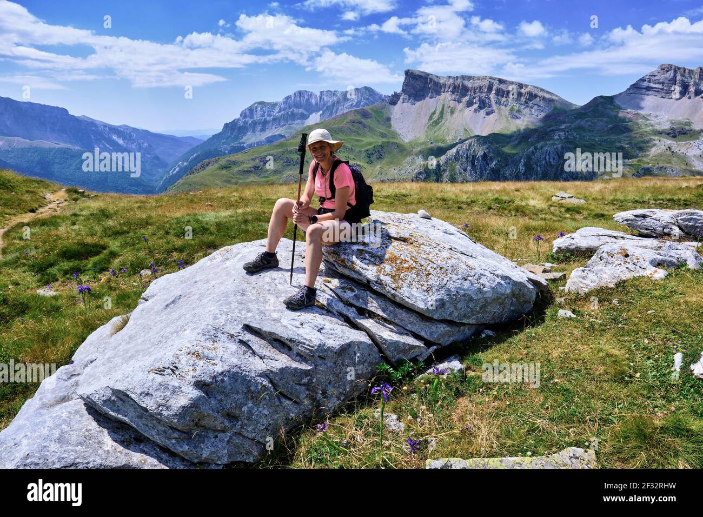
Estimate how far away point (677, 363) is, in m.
6.133
